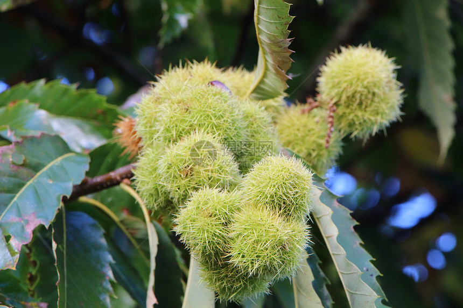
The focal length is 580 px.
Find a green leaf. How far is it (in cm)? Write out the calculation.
Location: (151, 244)
Edges: (133, 188), (156, 302)
Span in pixels = sqrt((156 - 133)^2 + (302 - 188)^2) = 116 px
Physical span: about 7.4 cm
Distance = focal length * physical span / span in pixels = 580 * 7.4 / 116 = 37.0 cm
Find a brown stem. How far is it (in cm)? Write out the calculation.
Location: (100, 182)
Edges: (62, 198), (134, 167)
Span in pixels = sqrt((134 - 62)^2 + (198 - 167)^2) = 78 px
Physical span: about 5.6 cm
Distance = focal length * physical span / span in pixels = 580 * 5.6 / 78 = 41.6 cm
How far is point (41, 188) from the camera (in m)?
0.38
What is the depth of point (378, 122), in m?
0.41
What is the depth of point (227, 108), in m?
0.35
